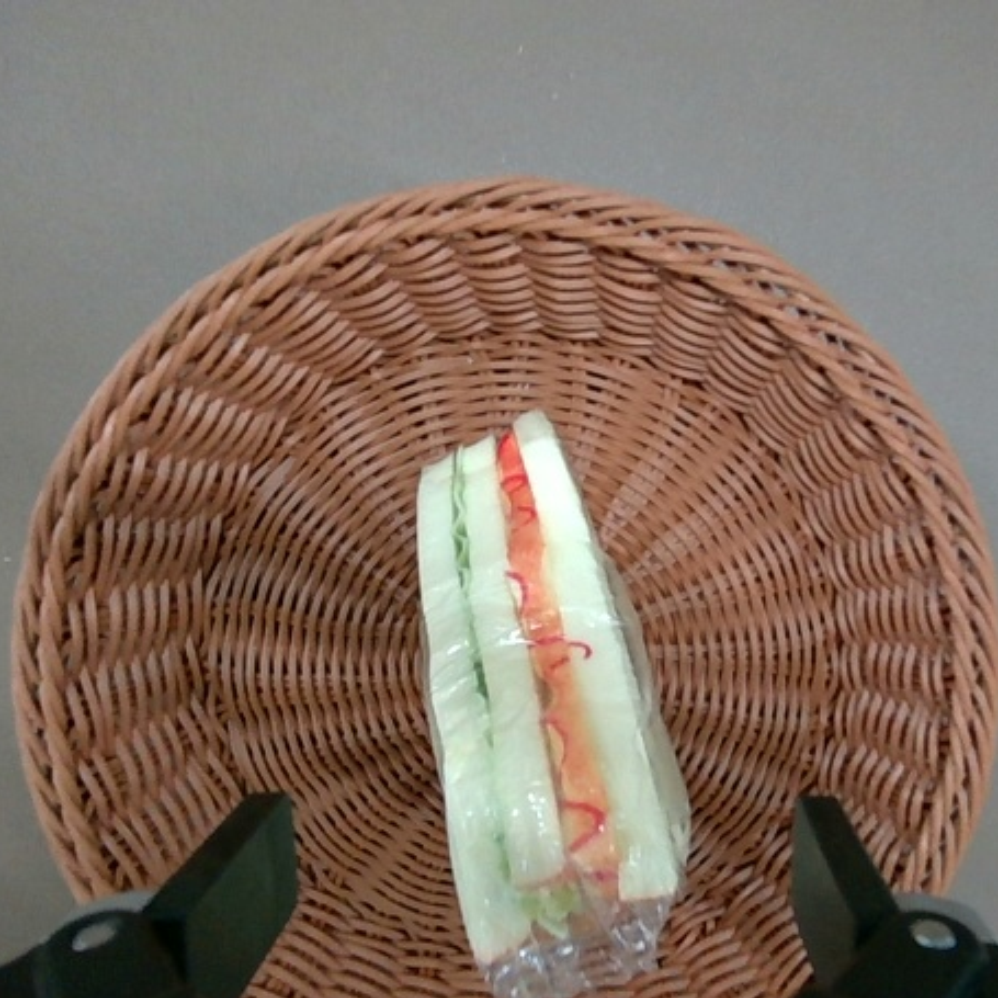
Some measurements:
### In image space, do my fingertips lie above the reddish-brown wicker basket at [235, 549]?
No.

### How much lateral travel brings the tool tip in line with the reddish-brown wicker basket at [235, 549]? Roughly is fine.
It comes to 12 centimetres left.

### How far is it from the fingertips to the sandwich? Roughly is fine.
Looks like 4 centimetres.

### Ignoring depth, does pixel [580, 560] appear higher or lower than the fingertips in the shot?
Pixel [580, 560] is higher in the shot.

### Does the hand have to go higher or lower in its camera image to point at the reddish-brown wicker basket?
Up, in its own frame.

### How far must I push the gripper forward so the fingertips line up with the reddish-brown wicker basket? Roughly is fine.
I'd say 13 centimetres.

